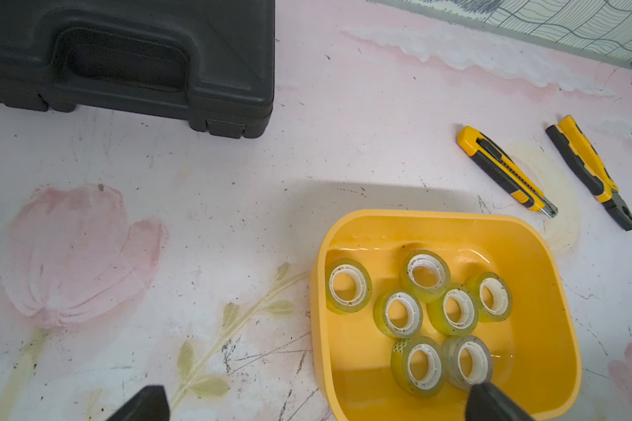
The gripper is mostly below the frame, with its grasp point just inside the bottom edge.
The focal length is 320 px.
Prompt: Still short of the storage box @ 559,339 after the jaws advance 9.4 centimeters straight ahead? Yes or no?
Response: Yes

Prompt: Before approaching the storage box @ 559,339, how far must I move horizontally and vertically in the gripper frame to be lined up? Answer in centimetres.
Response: 23 centimeters to the right and 14 centimeters down

